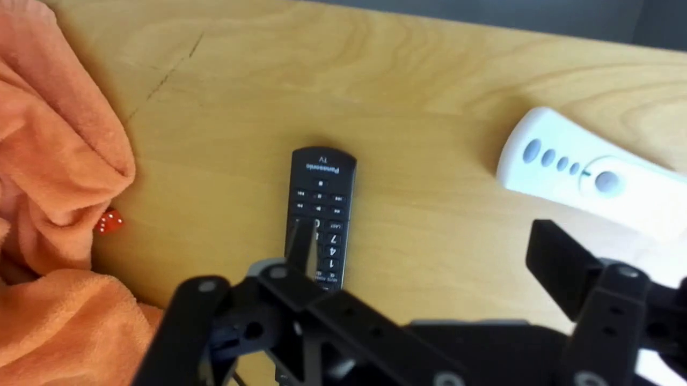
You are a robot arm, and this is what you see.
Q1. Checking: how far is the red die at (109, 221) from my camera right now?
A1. 34.8 cm

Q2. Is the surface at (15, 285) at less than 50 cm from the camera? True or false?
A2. true

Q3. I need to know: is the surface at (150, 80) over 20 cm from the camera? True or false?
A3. true

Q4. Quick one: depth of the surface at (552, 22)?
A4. 78.0 cm

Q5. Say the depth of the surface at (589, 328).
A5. 8.5 cm

